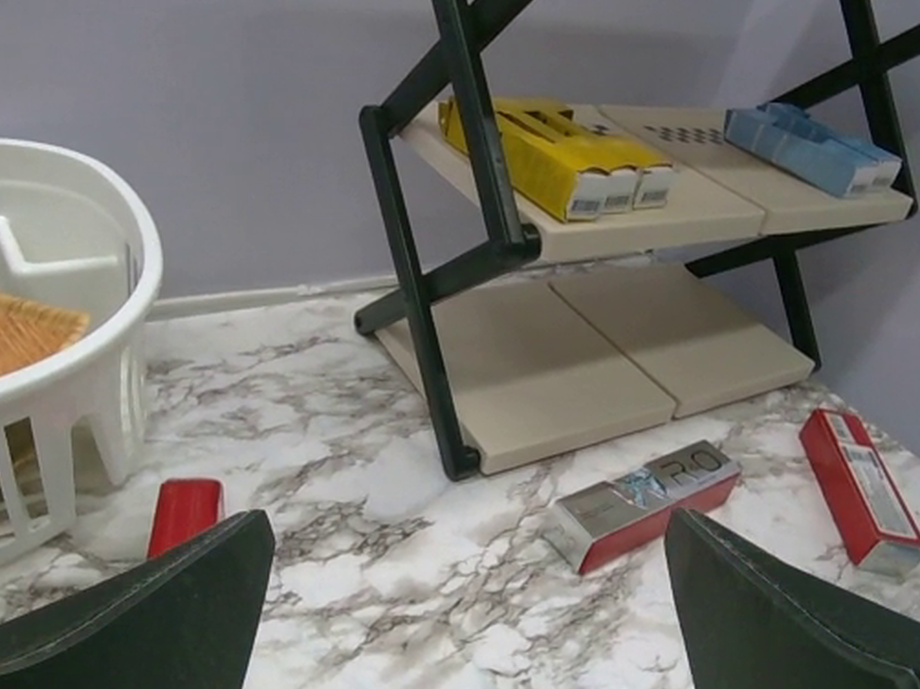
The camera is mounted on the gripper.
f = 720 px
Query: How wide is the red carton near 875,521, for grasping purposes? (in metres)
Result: Around 0.063 meters, I'd say.
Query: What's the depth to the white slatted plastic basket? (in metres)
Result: Estimated at 0.579 meters.
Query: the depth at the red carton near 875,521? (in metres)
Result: About 0.625 meters from the camera.
